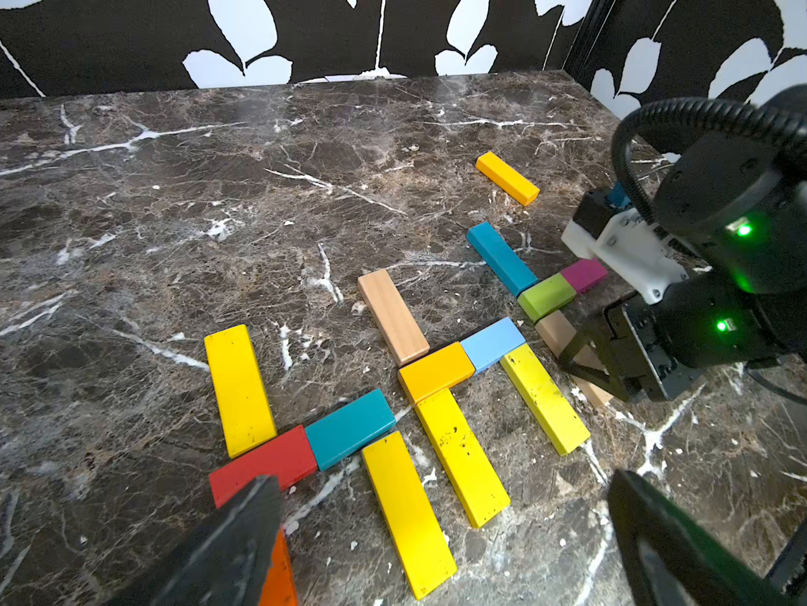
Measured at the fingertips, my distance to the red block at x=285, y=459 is 6.9 inches.
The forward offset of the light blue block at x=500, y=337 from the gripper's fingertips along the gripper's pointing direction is 8.0 inches.
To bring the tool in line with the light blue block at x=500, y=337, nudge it right.
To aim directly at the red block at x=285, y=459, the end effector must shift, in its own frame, down.
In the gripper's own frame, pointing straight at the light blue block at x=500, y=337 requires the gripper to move down.
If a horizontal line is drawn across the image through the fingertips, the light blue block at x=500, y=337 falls above it.
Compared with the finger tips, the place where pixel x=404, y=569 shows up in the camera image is lower.
